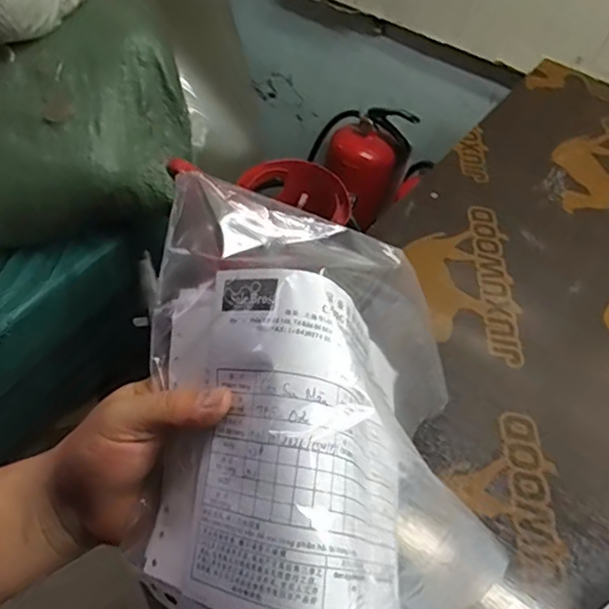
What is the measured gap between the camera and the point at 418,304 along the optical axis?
0.354 m

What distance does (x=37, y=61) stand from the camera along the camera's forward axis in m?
0.893

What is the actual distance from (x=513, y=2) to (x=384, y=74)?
0.302 meters

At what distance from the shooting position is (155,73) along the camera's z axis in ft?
3.143

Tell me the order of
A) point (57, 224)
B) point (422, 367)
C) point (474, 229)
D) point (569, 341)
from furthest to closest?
point (57, 224)
point (474, 229)
point (569, 341)
point (422, 367)

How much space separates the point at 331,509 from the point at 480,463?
0.312 meters

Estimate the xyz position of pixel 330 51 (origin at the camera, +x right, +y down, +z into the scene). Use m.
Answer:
(0.056, -0.573, 1.333)

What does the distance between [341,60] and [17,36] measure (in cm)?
71.2

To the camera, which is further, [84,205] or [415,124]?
[415,124]

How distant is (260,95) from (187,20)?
25.8cm

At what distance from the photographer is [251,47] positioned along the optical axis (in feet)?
4.546

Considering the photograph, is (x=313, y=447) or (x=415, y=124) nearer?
(x=313, y=447)

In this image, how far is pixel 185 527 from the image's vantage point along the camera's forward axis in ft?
0.916

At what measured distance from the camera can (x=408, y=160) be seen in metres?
1.264

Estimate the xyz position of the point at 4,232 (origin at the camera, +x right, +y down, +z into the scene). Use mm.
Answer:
(-526, -125, 974)

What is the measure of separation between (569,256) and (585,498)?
1.014 ft

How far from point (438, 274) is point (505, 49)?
2.080ft

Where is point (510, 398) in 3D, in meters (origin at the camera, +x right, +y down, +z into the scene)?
(0.195, 0.090, 0.575)

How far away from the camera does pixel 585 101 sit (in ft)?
3.123

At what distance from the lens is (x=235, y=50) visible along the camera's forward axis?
1.383 m

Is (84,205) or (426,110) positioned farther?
(426,110)

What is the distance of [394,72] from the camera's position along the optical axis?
49.67 inches

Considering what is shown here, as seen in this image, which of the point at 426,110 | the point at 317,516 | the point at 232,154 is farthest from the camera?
the point at 232,154
